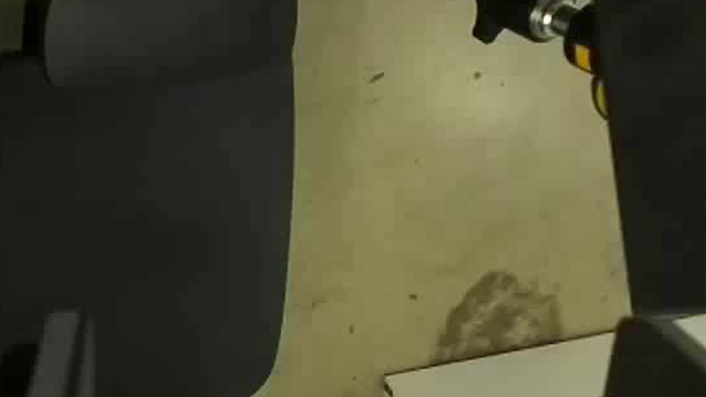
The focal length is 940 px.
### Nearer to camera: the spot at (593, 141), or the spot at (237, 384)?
The spot at (237, 384).

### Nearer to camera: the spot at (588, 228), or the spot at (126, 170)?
The spot at (126, 170).

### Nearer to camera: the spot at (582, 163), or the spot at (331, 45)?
The spot at (331, 45).

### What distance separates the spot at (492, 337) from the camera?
Approximately 6.6 feet.

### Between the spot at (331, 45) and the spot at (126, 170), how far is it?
Approximately 2.1 feet.

